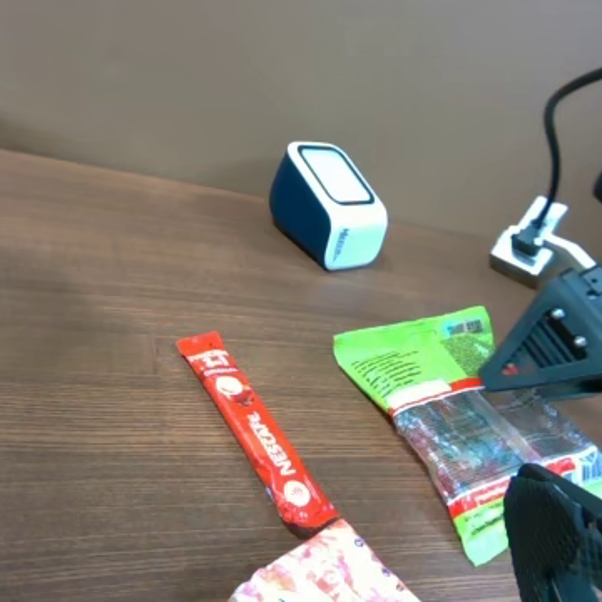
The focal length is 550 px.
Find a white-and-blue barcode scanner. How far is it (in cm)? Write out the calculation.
Location: (328, 209)
Edges: (283, 163), (375, 255)
Size in pixels = sqrt((375 - 283)**2 + (255 - 163)**2) = 130 px
Actual size ~ 13.4 cm
Depth = focal length * actual size / size in pixels = 550 * 13.4 / 130 = 56.7 cm
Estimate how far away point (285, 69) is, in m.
0.572
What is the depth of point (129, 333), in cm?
38.1
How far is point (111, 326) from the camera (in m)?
0.380
